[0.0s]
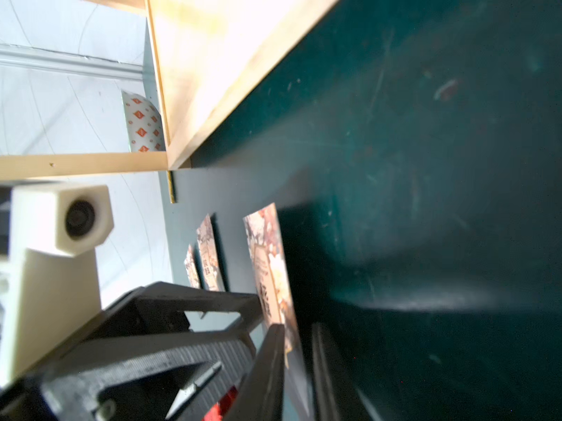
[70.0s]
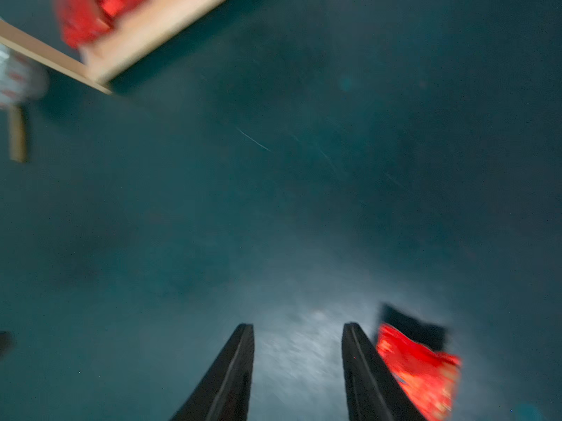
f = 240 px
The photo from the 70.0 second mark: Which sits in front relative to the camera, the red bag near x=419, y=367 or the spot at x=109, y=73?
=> The red bag near x=419, y=367
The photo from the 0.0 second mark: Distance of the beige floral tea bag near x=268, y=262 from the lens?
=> 116 mm
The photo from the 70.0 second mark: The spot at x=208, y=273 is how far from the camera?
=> 257 mm
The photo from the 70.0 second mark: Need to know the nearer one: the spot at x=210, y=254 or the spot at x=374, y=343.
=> The spot at x=374, y=343
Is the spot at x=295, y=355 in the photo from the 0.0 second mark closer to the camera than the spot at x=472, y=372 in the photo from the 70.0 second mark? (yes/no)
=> Yes
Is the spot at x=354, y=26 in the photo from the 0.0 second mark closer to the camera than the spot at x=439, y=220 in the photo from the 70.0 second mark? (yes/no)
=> Yes
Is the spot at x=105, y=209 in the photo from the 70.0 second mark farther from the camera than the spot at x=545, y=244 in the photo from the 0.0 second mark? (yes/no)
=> Yes
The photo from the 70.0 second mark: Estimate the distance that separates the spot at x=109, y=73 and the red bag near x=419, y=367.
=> 426 mm
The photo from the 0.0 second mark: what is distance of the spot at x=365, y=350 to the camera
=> 80 mm
